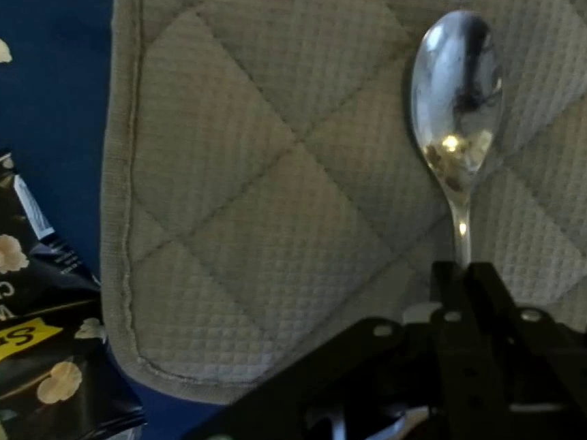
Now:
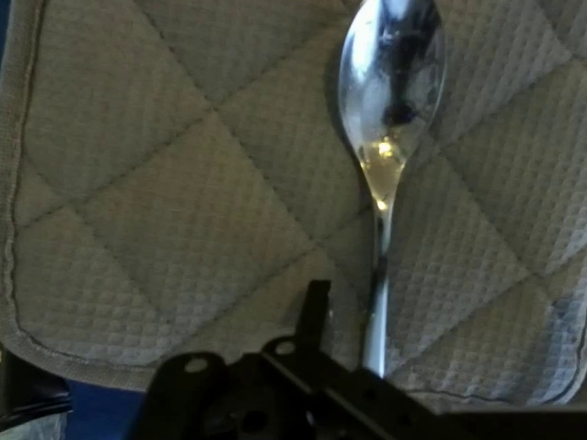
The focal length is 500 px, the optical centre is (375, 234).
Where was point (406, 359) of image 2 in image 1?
hidden
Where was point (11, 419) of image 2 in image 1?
[97, 434]
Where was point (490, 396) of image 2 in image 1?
hidden
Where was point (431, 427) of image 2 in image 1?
on the gripper
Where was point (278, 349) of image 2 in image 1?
on the gripper
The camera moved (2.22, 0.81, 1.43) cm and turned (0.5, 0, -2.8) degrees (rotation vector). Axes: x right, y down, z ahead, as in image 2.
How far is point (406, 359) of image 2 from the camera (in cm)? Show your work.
Same point in image 1: hidden, so can't triangulate
Depth ≈ 17.3 cm
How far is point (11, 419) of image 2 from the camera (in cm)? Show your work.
Same point in image 1: (97, 434)
Lens distortion: small
With the camera's turn undone = (97, 434) rotated by (-0.5, 0, 2.8) degrees = (86, 425)
Shift in x = 86 − 11 = 75 px
Pixels from centre = 86 − 375 = -289 px
Depth = (focal length × move right − pixels from centre × move ahead) ÷ shift = (500 × 2.22 − (-289) × 1.43) ÷ 75 = (1110 − (-413.27)) ÷ 75 = 1523.27 ÷ 75 = 20.3 cm
